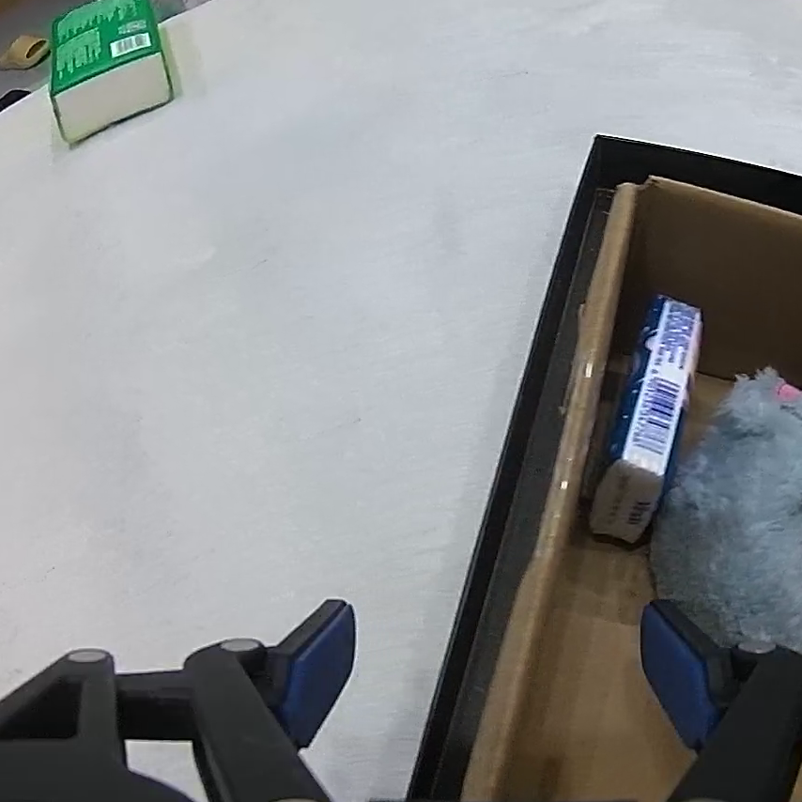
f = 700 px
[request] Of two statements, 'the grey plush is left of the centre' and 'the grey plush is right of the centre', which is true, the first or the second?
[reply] the second
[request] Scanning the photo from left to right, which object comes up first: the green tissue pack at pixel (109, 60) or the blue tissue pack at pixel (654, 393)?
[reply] the green tissue pack
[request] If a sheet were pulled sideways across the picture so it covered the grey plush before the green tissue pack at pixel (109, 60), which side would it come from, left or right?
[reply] right
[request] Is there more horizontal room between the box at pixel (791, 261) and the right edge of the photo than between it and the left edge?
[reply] no
